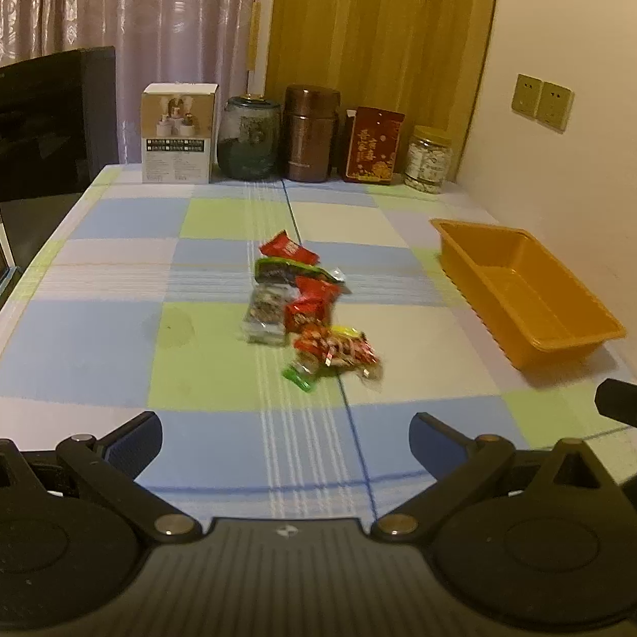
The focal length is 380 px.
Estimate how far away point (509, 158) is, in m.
0.66
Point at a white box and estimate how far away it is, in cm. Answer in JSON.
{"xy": [175, 111], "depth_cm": 58.4}
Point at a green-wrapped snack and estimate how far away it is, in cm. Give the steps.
Location: (269, 270)
Edges: (254, 268), (344, 276)
Apparent span = sqrt((344 - 254)^2 + (276 - 268)^2) = 90 px
Actual span ≈ 10.8 cm
Depth = focal length * actual span / apparent span = 380 * 10.8 / 90 = 45.6 cm
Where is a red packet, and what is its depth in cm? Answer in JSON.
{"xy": [280, 247], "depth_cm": 48.7}
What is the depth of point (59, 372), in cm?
32.1
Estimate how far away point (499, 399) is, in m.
0.35
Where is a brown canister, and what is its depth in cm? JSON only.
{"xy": [309, 118], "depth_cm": 65.9}
